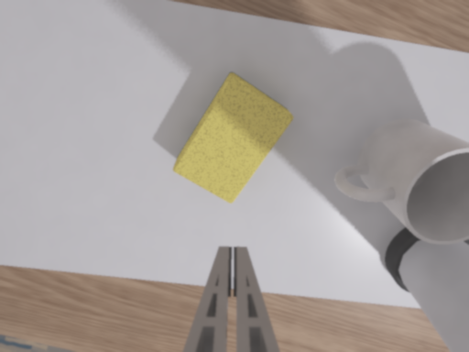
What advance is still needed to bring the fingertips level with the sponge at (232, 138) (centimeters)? 16.6
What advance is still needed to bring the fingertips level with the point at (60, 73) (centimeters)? 19.4
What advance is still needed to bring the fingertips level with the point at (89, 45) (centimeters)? 19.6
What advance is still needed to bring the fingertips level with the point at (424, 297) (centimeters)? 13.0
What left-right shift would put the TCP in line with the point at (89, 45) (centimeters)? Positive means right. -12.4
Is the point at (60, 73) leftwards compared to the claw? yep
